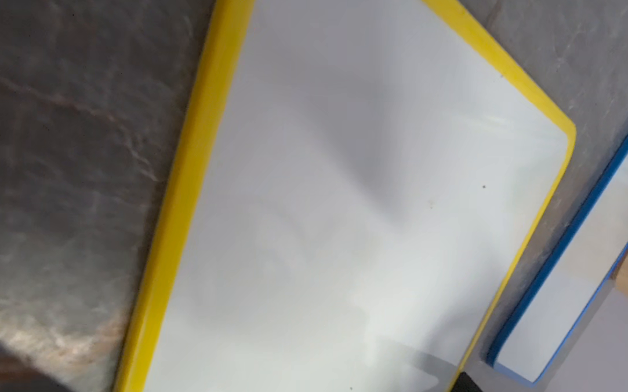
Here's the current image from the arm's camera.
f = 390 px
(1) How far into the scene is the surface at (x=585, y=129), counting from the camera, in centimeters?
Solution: 23.3 cm
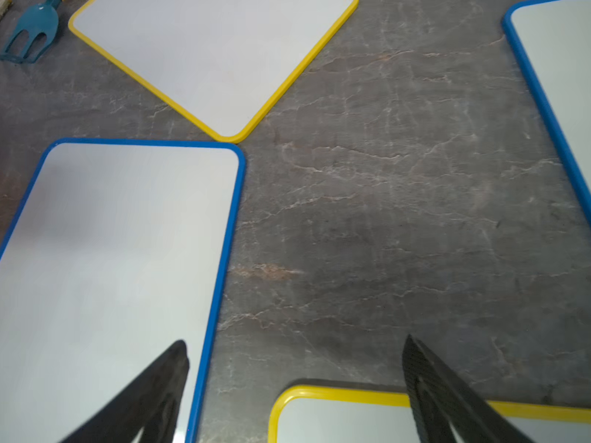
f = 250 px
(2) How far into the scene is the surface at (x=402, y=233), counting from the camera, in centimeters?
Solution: 18.5 cm
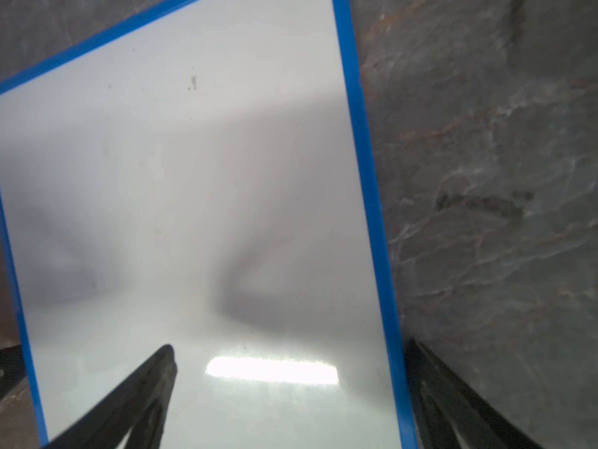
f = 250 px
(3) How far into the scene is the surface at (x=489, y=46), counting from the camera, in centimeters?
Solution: 8.6 cm
